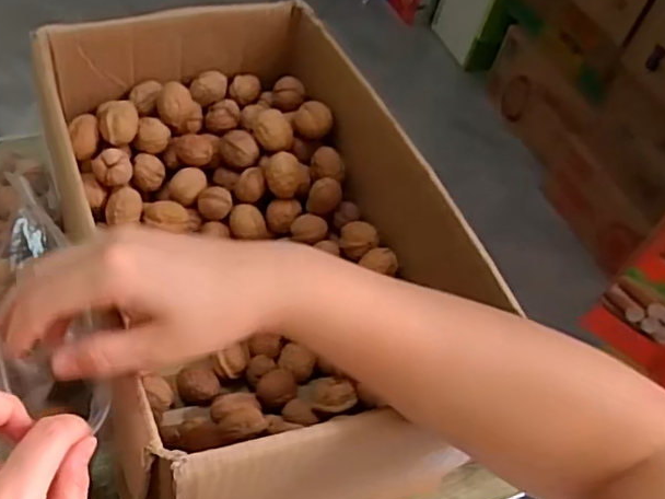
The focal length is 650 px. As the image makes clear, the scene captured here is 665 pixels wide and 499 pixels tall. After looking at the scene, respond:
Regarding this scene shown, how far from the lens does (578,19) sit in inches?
78.18

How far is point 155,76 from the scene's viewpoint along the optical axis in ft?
2.032

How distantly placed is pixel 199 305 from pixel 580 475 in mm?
204

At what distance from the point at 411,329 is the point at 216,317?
97 mm

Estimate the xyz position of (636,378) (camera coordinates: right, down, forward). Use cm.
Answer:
(14.8, 6.8, 34.8)

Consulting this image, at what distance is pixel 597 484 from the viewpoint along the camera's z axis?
325mm

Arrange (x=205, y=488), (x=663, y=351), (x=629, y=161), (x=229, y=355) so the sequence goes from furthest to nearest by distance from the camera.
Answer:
(x=629, y=161) → (x=663, y=351) → (x=229, y=355) → (x=205, y=488)

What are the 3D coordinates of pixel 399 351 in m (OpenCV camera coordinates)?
(0.031, 0.053, 0.328)

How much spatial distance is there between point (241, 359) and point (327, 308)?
0.244 m

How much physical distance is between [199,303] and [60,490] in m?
0.115

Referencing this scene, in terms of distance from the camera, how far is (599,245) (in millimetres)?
1954

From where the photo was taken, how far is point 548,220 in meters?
1.964

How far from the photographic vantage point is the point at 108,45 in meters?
0.581

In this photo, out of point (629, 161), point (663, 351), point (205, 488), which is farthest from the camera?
point (629, 161)

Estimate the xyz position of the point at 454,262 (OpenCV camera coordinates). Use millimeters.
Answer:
(82, 14, 488)

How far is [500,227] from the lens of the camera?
6.788ft

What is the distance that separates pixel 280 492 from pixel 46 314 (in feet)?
0.579

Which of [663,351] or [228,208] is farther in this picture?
[663,351]

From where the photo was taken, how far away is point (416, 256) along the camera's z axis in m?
0.533

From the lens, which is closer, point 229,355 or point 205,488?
point 205,488

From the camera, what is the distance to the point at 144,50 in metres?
0.604

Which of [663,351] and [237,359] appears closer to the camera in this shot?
[237,359]

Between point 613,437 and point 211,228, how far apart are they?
369mm
